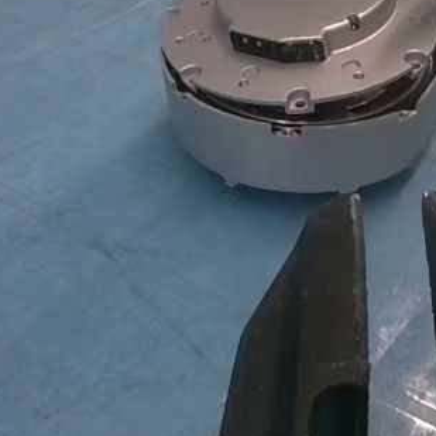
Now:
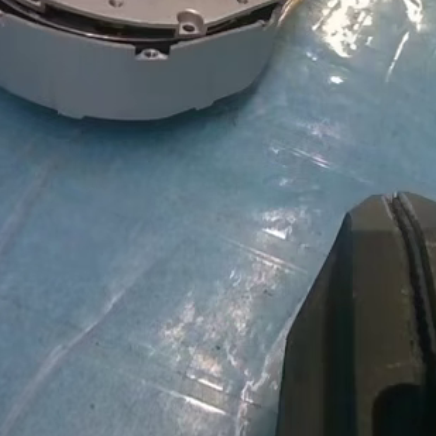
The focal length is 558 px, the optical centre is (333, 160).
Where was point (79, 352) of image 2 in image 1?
hidden
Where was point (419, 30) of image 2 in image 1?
out of view
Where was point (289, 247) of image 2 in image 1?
out of view
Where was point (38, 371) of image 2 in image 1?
hidden
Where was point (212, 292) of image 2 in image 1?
out of view
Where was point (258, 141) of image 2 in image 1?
out of view
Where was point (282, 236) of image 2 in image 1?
out of view
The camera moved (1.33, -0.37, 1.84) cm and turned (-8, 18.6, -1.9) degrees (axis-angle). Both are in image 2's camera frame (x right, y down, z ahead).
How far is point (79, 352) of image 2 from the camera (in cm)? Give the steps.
Same point in image 1: hidden, so can't triangulate
Depth ~ 10.8 cm
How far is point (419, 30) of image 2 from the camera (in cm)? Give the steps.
Same point in image 1: out of view, so can't triangulate
Depth ~ 21.7 cm
